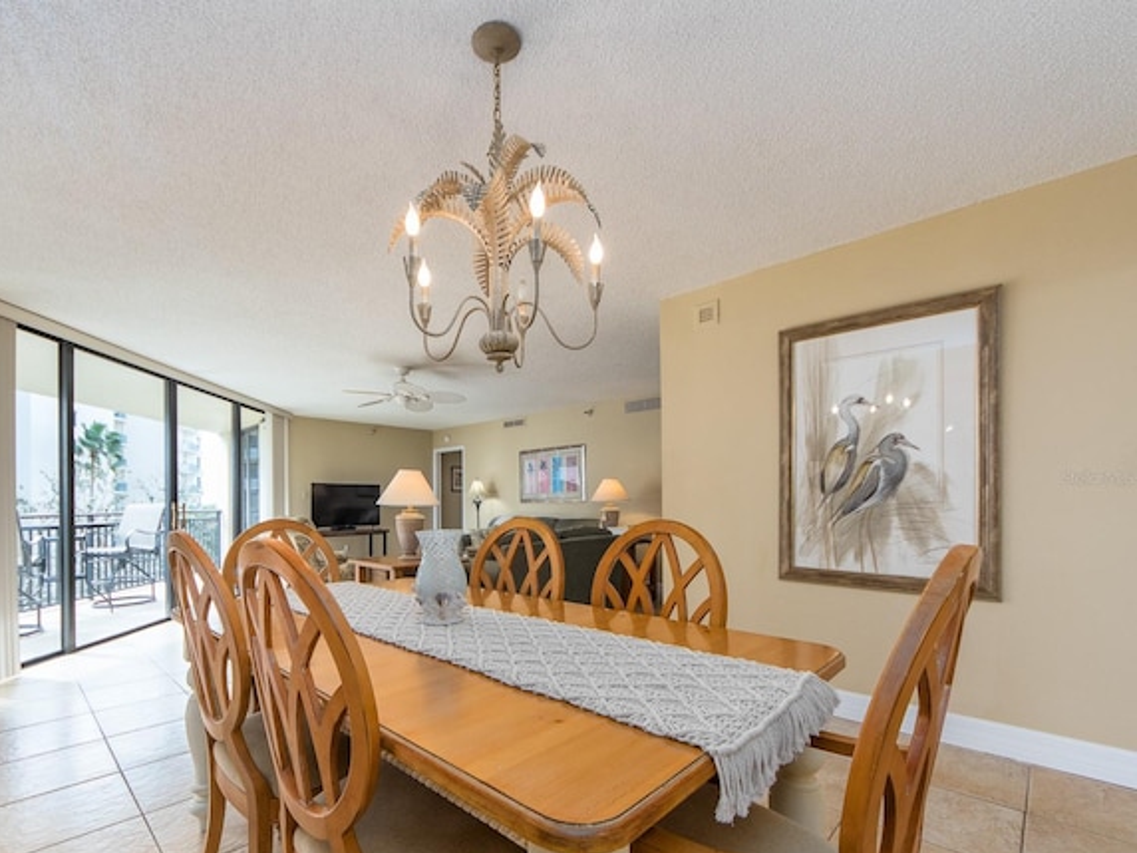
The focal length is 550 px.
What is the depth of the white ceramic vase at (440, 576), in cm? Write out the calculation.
Opposite edges: (441, 529), (440, 623)
Actual span ≈ 26.4 cm
Span in pixels = sqrt((441 - 440)^2 + (623 - 529)^2) = 94 px
Depth = focal length * actual span / span in pixels = 550 * 26.4 / 94 = 154.5 cm
